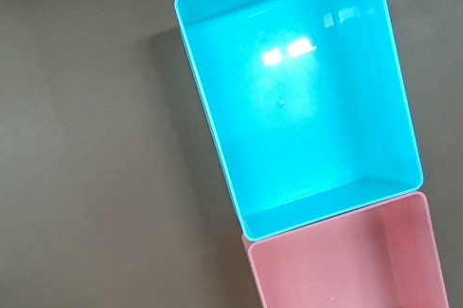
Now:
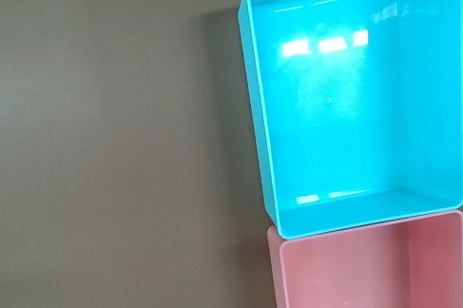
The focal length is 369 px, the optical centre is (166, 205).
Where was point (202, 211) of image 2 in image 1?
[175, 224]
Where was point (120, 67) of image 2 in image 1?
[77, 98]
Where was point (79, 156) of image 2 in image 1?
[49, 186]
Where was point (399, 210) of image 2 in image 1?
[362, 198]
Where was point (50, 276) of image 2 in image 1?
[37, 306]
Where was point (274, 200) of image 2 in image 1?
[236, 204]
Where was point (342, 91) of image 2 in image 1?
[293, 92]
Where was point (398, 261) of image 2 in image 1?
[378, 250]
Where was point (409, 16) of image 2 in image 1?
[343, 14]
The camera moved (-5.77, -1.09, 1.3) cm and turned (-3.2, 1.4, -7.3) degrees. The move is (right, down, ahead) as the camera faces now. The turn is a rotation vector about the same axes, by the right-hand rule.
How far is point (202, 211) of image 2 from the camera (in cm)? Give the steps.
Match in image 1: (175, 224)
Lens distortion: small
With the camera's turn undone = (175, 224) rotated by (3.2, -1.4, 7.3) degrees = (165, 204)
Shift in x = 165 - 202 = -37 px
Pixels from centre = 165 - 166 = -1 px
Depth = (focal length * move right - pixels from centre * move ahead) / shift = (369 * (-5.77) - (-1) * 1.3) / (-37) = (-2129.13 - (-1.3)) / (-37) = -2127.83 / (-37) = 57.5 cm
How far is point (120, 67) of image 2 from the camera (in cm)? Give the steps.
Match in image 1: (77, 98)
Lens distortion: small
With the camera's turn undone = (77, 98) rotated by (3.2, -1.4, 7.3) degrees = (82, 63)
Shift in x = 82 - 120 = -38 px
Pixels from centre = 82 - 166 = -84 px
Depth = (focal length * move right - pixels from centre * move ahead) / shift = (369 * (-5.77) - (-84) * 1.3) / (-38) = (-2129.13 - (-109.2)) / (-38) = -2019.93 / (-38) = 53.2 cm
